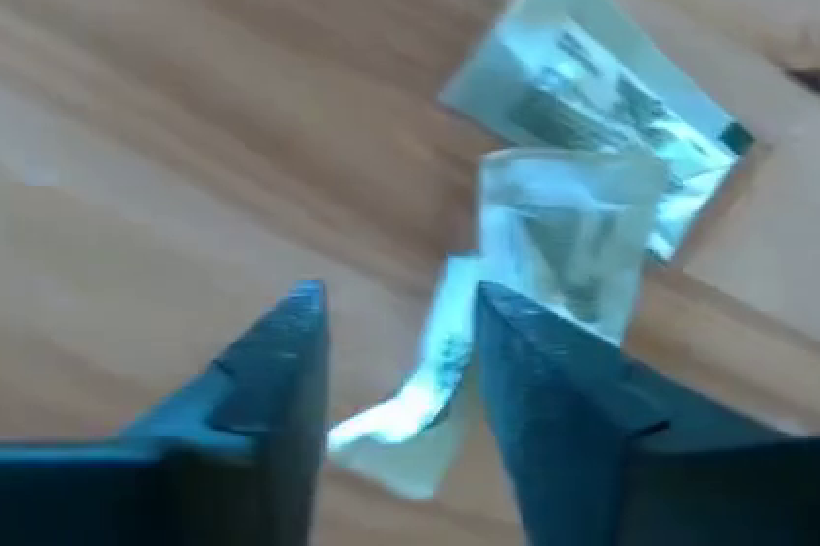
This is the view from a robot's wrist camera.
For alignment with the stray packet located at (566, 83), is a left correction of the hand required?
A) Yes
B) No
B

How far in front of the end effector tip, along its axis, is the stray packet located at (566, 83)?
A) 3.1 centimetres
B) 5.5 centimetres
A

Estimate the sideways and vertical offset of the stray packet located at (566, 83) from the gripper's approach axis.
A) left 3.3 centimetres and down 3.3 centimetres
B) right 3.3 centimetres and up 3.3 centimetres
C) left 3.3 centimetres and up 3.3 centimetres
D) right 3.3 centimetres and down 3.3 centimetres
B

